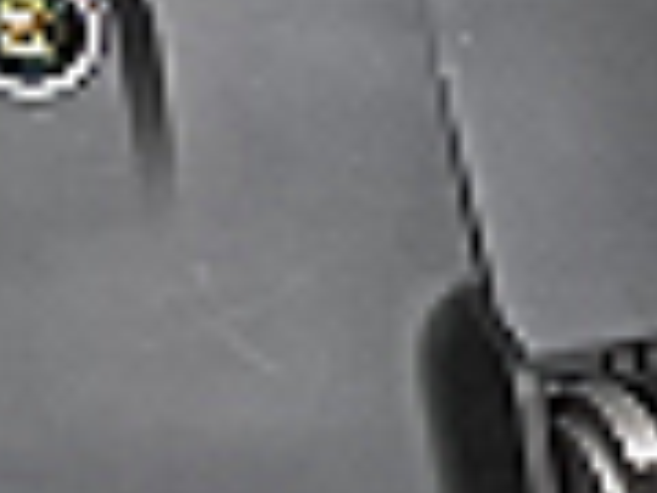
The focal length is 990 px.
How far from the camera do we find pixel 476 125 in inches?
19.91

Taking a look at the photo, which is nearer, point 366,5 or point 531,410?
point 531,410

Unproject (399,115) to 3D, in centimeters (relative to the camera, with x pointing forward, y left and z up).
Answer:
(46.3, -3.4, 6.1)

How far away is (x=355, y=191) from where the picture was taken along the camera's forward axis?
451 mm

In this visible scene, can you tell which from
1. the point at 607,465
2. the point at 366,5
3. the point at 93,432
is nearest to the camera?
the point at 607,465

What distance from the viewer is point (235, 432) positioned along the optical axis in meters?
0.424

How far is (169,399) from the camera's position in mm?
426

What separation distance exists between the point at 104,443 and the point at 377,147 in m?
0.167

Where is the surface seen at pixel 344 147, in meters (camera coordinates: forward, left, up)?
(0.456, -0.008, 0.045)

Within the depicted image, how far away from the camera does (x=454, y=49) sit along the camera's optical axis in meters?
0.520

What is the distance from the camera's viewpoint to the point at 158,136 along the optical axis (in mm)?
448

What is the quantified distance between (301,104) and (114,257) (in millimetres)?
103

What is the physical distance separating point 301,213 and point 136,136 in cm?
7.5

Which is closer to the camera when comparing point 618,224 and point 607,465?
point 607,465

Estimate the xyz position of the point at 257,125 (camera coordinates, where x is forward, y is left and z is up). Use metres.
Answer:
(0.454, 0.030, 0.054)

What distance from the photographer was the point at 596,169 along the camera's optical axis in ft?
1.655

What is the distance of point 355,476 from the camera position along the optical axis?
1.373 ft

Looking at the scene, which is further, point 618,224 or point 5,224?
point 618,224

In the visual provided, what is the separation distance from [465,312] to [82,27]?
20.1cm

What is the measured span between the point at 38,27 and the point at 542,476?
0.898 ft

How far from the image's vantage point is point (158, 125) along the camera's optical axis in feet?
1.473

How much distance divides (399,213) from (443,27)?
12.9 cm

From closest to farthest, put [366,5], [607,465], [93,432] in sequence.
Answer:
[607,465] → [93,432] → [366,5]
